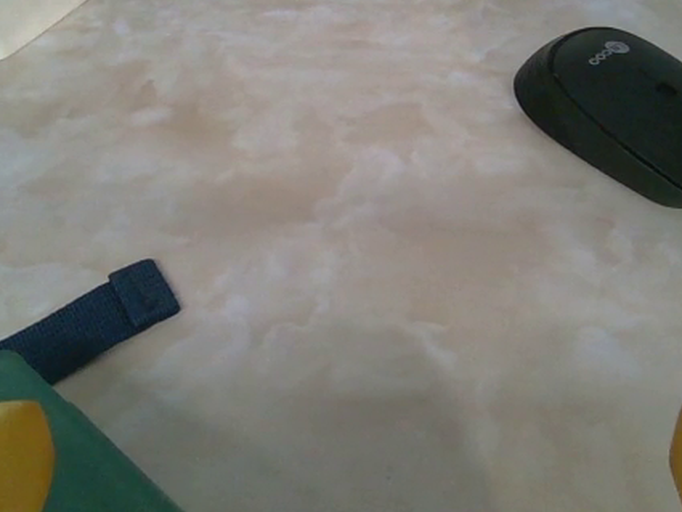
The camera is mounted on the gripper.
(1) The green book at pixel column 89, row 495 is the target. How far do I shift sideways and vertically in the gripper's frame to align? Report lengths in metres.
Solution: 0.063 m left, 0.053 m down.
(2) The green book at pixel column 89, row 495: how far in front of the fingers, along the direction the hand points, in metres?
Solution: 0.032 m.
